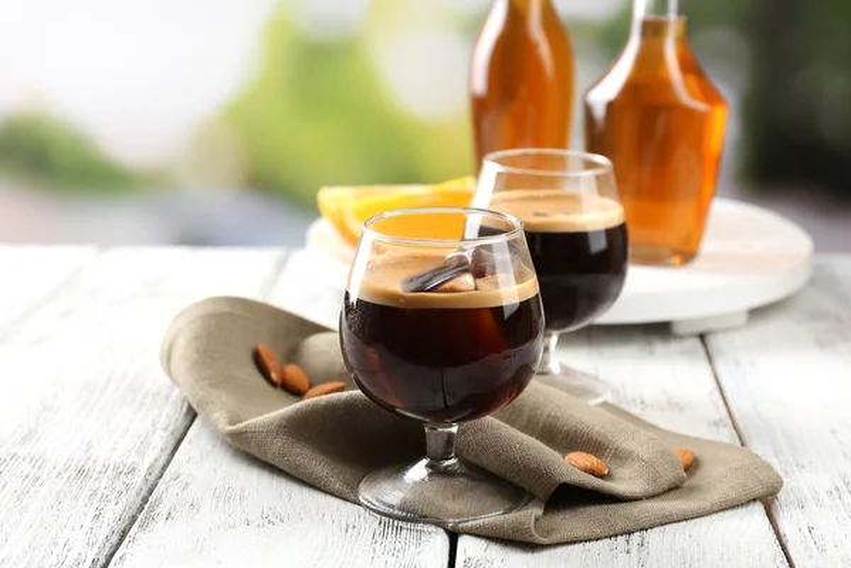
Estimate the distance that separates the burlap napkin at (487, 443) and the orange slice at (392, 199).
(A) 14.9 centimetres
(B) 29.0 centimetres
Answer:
B
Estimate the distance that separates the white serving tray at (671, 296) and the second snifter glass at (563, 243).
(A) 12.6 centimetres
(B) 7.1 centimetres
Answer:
A
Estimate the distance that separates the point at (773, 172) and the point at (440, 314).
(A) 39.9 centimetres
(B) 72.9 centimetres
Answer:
B
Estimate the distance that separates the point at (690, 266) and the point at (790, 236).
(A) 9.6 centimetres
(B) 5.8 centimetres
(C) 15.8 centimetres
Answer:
A
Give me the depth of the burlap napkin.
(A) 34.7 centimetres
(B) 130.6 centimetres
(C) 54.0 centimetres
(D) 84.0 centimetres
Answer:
D
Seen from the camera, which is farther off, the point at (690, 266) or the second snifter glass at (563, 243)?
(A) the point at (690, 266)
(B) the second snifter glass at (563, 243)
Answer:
A
